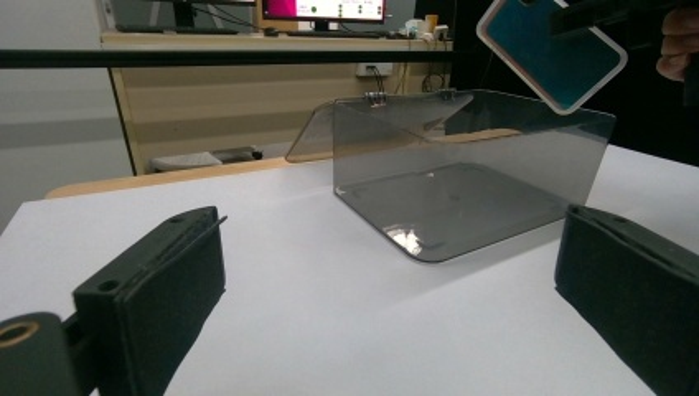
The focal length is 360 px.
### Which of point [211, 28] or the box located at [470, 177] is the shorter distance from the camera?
That would be the box located at [470, 177].

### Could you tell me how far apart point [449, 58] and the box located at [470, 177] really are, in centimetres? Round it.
My estimate is 129 cm.

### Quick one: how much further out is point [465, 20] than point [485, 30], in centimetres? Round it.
Roughly 99 cm farther from the camera.

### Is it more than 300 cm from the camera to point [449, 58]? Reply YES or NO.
NO

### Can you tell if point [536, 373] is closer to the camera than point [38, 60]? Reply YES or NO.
YES

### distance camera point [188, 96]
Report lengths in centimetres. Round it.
It's about 131 cm away.

